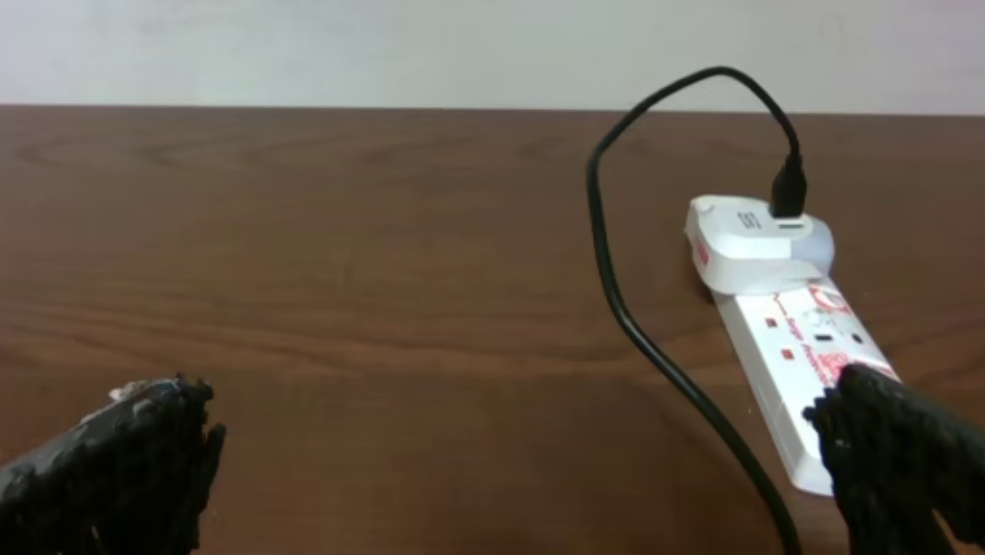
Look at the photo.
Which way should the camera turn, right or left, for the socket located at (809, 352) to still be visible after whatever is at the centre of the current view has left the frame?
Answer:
Right
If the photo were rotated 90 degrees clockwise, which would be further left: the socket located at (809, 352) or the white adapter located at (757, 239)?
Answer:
The socket
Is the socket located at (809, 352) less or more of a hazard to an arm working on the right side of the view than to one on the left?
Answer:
More
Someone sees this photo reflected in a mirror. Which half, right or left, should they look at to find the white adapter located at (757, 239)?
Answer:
Left
